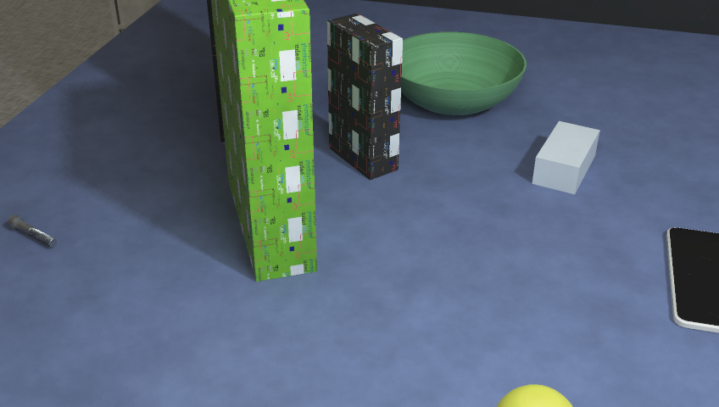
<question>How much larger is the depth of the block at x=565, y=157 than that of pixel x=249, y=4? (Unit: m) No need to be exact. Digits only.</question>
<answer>0.27</answer>
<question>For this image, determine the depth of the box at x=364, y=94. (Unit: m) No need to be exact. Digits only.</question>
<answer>0.96</answer>
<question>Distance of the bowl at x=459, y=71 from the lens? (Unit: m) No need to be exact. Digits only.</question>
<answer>1.23</answer>
